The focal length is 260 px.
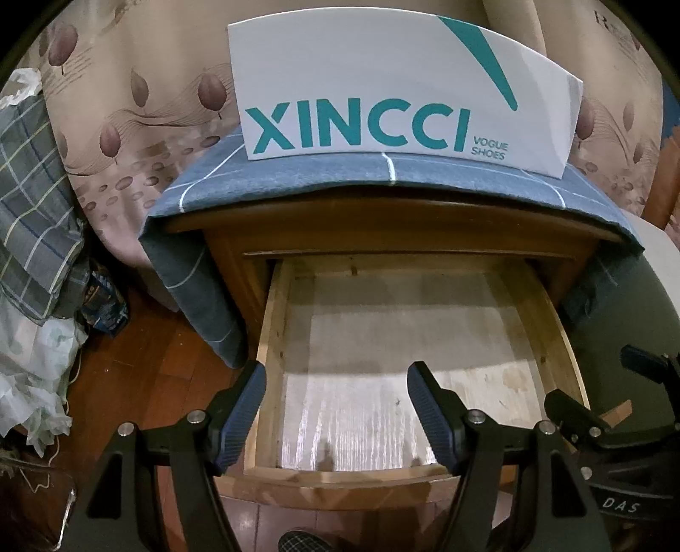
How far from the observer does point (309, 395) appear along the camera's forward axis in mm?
285

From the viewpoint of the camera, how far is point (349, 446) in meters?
0.245

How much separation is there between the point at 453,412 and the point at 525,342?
33.2 cm

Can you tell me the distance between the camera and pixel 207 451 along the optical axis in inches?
2.37

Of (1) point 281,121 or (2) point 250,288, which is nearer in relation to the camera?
(1) point 281,121

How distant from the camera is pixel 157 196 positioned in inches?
18.36

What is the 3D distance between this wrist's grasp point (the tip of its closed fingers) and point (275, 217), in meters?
0.104

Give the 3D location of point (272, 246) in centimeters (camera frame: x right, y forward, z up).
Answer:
(-5.7, 22.5, 4.0)

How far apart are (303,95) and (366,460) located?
332 mm

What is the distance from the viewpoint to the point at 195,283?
0.236 meters

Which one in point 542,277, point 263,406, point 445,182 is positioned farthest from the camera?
point 542,277

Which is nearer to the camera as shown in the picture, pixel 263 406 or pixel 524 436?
pixel 524 436

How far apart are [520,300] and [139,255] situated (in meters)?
0.782

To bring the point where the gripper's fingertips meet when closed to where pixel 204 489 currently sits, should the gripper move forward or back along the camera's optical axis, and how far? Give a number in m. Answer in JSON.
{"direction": "back", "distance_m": 0.086}

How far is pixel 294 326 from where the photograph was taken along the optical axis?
345mm

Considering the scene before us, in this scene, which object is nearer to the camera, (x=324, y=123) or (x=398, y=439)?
(x=324, y=123)

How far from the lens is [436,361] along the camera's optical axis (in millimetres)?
304

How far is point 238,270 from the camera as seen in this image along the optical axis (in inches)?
9.97

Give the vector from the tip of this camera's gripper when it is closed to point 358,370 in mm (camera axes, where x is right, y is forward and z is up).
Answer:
(27, 173, -60)

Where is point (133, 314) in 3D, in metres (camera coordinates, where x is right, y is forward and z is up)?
(-0.712, 0.714, -0.080)

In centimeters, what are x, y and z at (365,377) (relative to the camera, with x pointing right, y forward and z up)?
(3.5, 29.7, -10.1)

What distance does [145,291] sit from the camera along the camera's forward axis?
702 mm

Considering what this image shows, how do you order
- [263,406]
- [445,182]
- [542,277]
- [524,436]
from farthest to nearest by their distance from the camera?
[542,277] > [263,406] > [445,182] > [524,436]

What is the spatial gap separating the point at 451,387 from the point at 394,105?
0.977ft

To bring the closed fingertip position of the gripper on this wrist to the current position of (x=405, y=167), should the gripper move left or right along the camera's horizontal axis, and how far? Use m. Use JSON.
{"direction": "right", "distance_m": 0.040}

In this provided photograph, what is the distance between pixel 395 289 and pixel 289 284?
153 millimetres

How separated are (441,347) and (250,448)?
0.254 m
